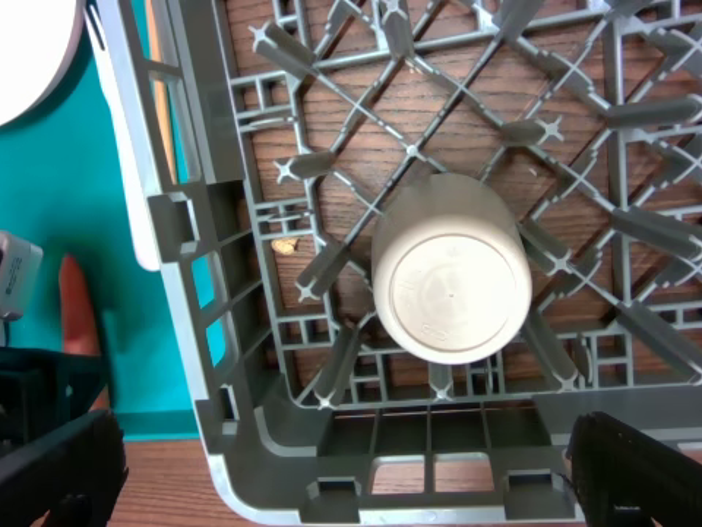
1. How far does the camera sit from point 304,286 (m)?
Approx. 0.201 m.
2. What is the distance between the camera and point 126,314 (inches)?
Approx. 12.9 in.
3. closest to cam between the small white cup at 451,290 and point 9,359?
The small white cup at 451,290.
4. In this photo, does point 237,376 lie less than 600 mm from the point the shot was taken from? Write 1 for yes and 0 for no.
1
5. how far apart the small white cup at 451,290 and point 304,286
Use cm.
Approx. 6.4 cm.
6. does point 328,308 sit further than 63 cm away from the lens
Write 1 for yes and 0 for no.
0
